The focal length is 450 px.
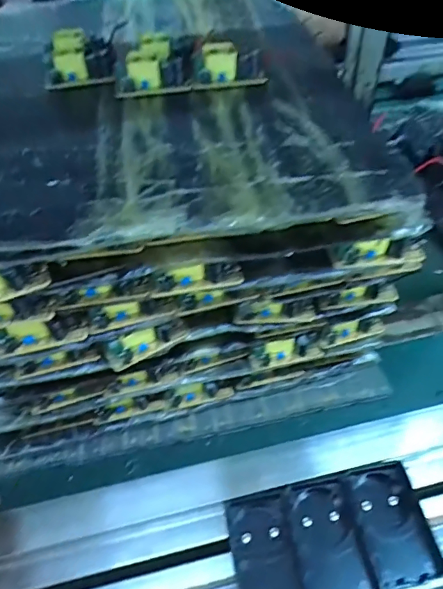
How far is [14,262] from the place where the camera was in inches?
10.33

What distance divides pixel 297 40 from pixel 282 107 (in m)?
0.15

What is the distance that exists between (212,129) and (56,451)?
0.993 feet

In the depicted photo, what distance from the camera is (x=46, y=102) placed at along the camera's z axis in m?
0.40

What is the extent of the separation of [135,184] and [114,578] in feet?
0.86

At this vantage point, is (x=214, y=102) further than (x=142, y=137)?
Yes

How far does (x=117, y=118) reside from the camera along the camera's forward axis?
364 mm

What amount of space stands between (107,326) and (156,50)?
0.808 ft

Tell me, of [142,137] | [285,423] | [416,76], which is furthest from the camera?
[416,76]

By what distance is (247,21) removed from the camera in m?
0.50

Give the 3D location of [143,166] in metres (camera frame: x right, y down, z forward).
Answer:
(-0.053, -0.088, 0.311)

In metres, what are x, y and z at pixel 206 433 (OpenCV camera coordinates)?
(-0.014, 0.125, 0.409)

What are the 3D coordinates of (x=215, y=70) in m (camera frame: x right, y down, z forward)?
(-0.005, -0.191, 0.388)

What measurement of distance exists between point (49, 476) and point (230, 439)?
0.526ft

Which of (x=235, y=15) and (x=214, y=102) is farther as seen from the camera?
(x=235, y=15)

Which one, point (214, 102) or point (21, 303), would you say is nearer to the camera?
point (21, 303)

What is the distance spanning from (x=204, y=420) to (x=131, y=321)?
138 mm

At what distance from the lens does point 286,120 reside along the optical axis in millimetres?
348

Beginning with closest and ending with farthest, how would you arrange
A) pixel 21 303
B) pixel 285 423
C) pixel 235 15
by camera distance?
pixel 21 303, pixel 285 423, pixel 235 15

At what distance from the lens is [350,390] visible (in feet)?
1.39

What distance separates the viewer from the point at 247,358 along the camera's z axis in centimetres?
40.9

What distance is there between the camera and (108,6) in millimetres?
542

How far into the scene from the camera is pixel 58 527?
32.0 cm
